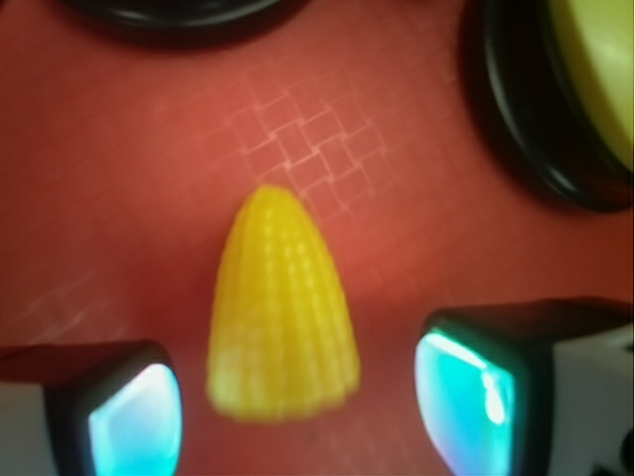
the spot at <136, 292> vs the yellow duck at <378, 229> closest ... not found
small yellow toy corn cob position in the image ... <283, 318>
